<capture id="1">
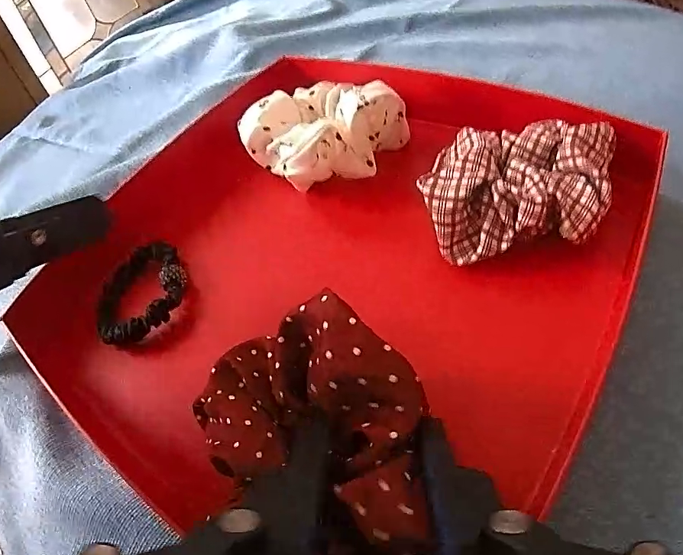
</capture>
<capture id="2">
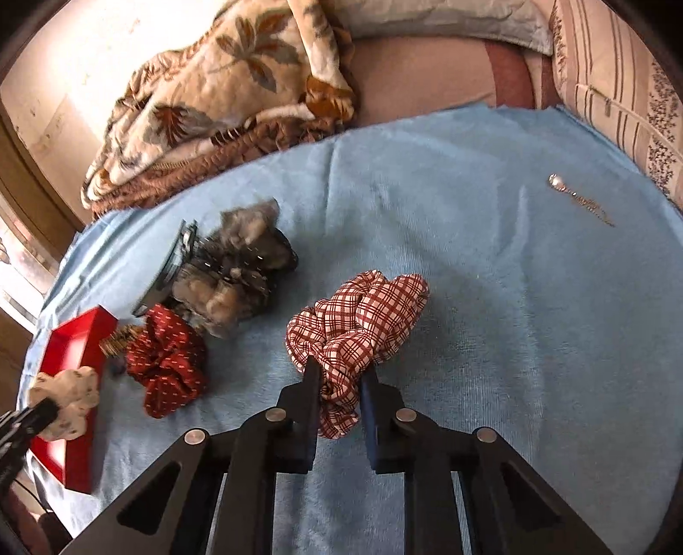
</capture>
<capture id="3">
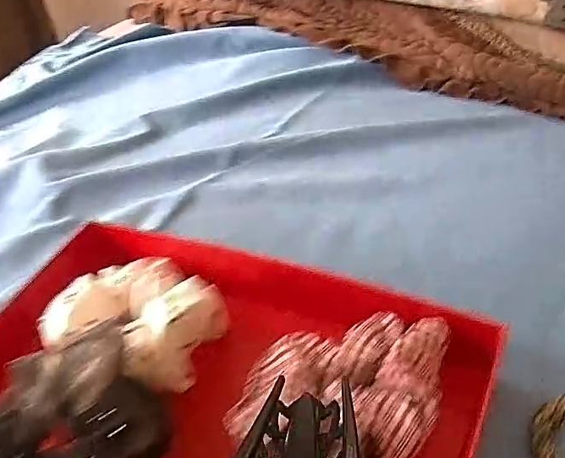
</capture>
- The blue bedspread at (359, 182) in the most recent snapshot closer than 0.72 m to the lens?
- yes
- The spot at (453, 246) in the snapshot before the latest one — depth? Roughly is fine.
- 0.18 m
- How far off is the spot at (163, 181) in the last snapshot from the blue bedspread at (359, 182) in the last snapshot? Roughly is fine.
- 0.14 m
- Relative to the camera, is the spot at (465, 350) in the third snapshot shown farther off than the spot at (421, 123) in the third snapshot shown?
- no
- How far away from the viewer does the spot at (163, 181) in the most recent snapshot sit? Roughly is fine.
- 0.38 m
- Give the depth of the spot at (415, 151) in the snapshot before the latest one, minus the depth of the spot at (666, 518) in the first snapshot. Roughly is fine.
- 0.17 m
